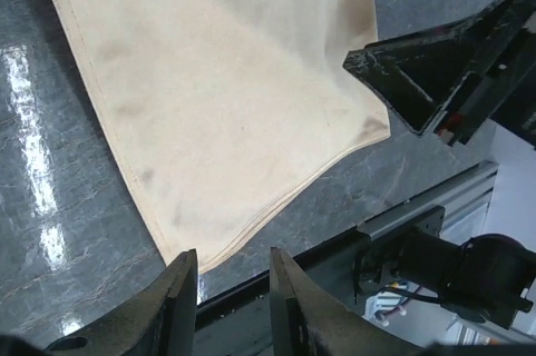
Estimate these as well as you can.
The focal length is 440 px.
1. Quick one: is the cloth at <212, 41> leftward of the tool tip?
yes
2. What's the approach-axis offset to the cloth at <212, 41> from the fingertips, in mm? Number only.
168
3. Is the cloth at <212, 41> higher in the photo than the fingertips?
yes
